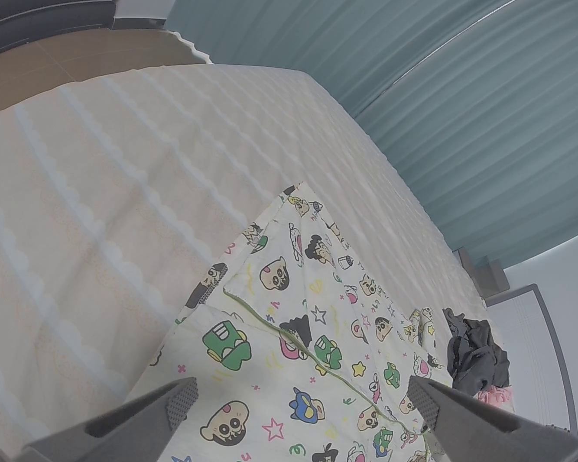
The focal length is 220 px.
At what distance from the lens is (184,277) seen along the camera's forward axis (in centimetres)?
21.2

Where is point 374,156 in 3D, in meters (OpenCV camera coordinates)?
(0.367, -0.334, 0.940)

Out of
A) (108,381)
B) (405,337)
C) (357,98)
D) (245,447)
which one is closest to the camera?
(108,381)

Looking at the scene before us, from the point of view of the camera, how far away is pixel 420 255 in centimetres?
70.7

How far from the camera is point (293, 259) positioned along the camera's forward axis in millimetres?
299

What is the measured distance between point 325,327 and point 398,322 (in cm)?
21.6

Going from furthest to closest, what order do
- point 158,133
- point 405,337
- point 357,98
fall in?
point 357,98 → point 405,337 → point 158,133

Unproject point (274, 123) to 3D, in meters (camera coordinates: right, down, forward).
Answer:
(-0.035, -0.254, 0.514)

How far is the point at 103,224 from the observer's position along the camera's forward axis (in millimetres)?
187

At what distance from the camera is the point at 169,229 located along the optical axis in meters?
0.23

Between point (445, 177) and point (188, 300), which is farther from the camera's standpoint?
point (445, 177)

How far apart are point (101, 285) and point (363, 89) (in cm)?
152.7

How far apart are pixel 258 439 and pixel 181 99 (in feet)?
1.68

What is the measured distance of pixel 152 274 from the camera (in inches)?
7.63

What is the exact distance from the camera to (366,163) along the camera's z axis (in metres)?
0.81

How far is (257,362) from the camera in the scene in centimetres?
19.1

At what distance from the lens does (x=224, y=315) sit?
0.646 feet

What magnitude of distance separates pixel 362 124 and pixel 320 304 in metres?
1.37

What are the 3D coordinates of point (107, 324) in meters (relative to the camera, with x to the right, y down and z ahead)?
(-0.153, 0.070, 0.146)

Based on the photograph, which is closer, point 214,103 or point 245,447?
point 245,447

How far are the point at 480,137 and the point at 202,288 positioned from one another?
164.2cm

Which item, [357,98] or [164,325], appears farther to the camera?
[357,98]

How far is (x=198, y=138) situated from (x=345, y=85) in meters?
1.28
